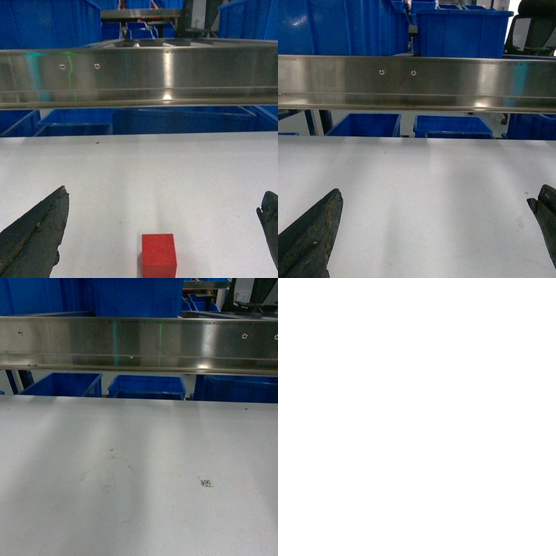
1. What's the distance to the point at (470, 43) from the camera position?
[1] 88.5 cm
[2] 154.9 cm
[1] 88.5 cm
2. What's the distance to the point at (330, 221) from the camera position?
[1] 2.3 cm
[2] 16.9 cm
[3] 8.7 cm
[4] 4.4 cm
[3] 8.7 cm
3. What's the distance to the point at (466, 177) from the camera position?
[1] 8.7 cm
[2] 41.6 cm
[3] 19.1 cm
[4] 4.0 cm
[2] 41.6 cm
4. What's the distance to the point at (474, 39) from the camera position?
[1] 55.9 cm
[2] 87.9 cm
[2] 87.9 cm
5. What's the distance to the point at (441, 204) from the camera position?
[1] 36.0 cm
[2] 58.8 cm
[1] 36.0 cm
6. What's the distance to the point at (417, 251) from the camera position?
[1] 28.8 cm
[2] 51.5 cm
[1] 28.8 cm
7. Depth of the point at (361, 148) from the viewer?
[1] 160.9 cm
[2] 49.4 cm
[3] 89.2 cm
[2] 49.4 cm
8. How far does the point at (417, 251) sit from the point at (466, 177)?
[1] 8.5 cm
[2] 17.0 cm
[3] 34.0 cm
[2] 17.0 cm
